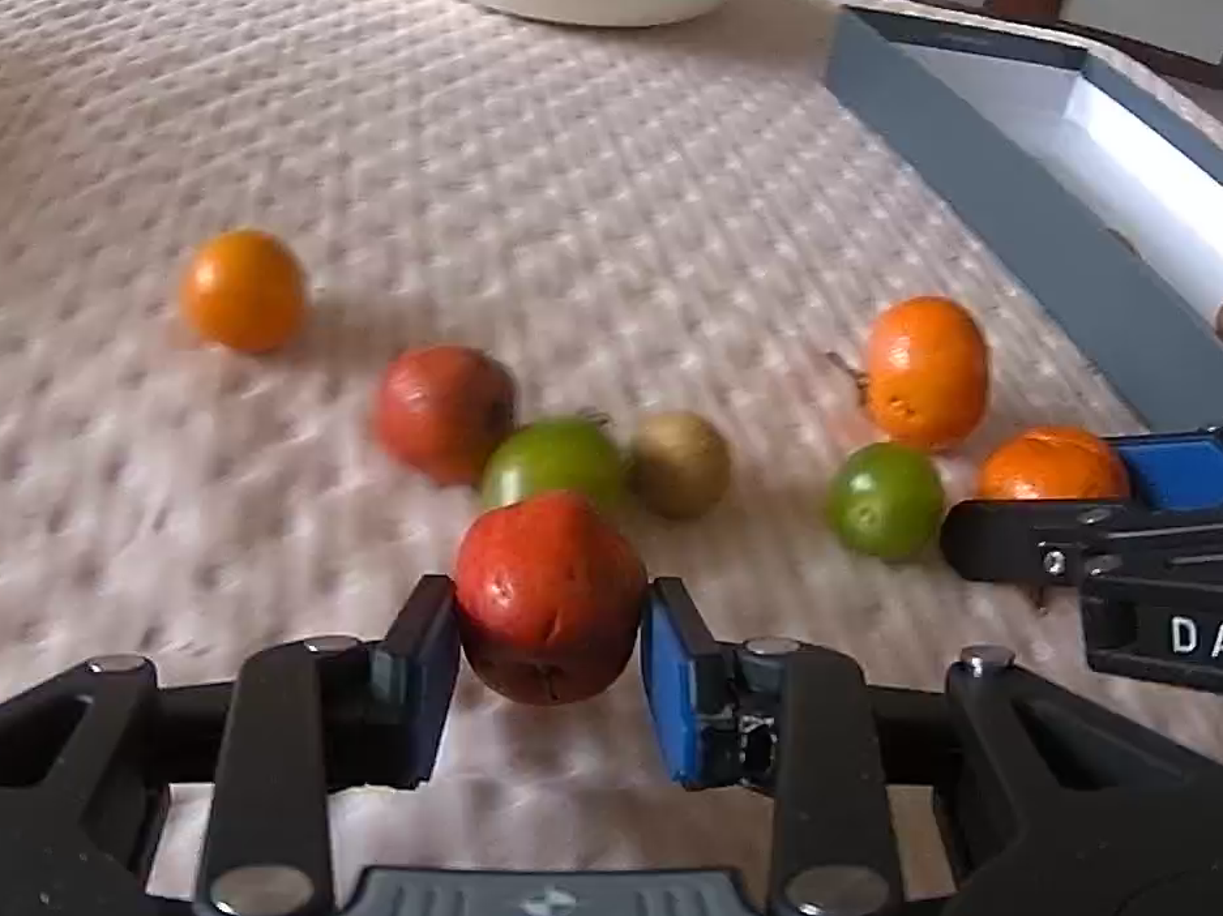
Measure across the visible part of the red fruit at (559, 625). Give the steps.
Physical size ≈ 3.2 cm
Edges: (531, 497), (577, 702)
Size in pixels = sqrt((577 - 531)^2 + (702 - 497)^2) = 210 px
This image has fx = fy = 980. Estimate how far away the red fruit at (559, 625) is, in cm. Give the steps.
Distance from the camera = focal length * physical size / size in pixels = 980 * 3.2 / 210 = 14.9 cm
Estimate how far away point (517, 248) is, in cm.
29.8
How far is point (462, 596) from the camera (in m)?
0.14
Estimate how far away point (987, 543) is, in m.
0.20
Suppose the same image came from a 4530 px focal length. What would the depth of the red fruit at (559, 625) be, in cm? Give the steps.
Distance from the camera = focal length * physical size / size in pixels = 4530 * 3.2 / 210 = 69.0 cm
